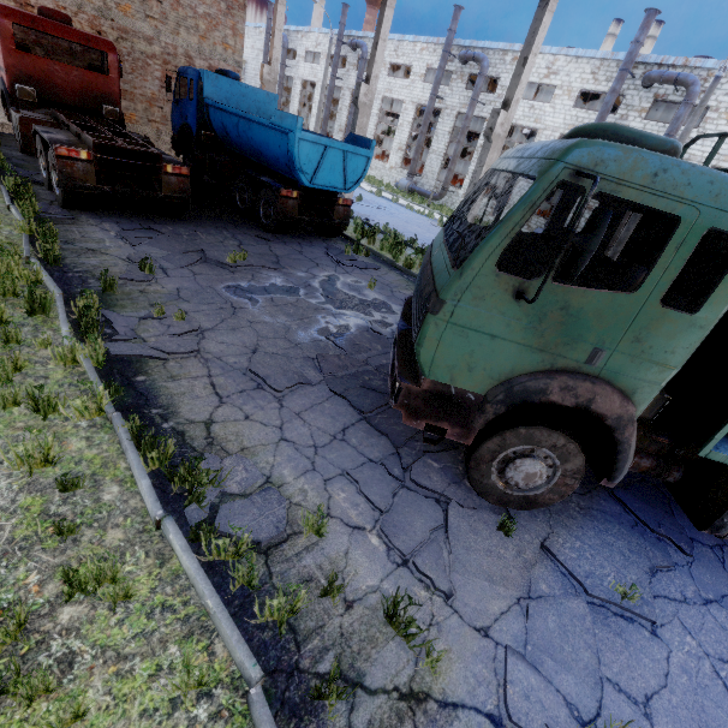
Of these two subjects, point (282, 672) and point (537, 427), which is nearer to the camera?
point (282, 672)

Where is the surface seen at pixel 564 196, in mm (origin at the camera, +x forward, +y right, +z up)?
(5387, 2813, 2345)

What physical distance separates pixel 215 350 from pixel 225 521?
307 centimetres

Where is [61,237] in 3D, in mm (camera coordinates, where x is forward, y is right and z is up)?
(7957, -6104, 2554)

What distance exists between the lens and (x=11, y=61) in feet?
36.7

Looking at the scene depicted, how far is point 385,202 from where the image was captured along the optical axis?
2614 cm

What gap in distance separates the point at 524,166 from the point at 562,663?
169 inches

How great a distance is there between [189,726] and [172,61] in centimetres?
2163

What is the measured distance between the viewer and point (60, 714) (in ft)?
7.00

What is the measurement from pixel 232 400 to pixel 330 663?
3.16m

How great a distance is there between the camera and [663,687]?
321cm

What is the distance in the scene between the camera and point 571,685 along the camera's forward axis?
3044 millimetres

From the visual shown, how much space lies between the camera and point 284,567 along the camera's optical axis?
3300 millimetres

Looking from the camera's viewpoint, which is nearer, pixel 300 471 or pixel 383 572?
pixel 383 572

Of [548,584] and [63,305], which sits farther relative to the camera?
[63,305]

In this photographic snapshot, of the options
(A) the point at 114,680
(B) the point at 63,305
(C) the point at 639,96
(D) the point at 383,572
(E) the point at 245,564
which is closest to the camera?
(A) the point at 114,680

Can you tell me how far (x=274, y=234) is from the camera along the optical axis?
12.2 metres

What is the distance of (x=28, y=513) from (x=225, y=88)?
15122 millimetres

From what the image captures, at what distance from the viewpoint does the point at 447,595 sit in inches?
134

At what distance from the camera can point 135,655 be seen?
8.39ft

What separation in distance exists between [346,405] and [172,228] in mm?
7501

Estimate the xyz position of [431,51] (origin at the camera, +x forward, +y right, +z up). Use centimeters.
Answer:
(3180, 559, 2551)

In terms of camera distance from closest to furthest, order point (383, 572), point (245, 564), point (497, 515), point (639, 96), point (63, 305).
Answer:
point (245, 564) → point (383, 572) → point (497, 515) → point (63, 305) → point (639, 96)
